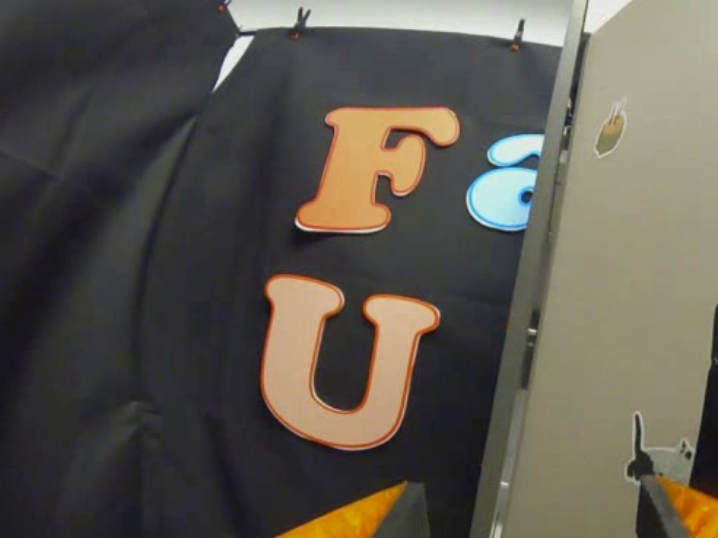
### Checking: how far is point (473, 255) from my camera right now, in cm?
77.7 centimeters

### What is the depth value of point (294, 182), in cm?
92.0 centimeters

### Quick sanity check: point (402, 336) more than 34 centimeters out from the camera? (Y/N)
Y

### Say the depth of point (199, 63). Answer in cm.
95.5 centimeters

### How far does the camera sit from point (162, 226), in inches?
33.8 inches

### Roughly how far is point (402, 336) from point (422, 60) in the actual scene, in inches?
27.2 inches

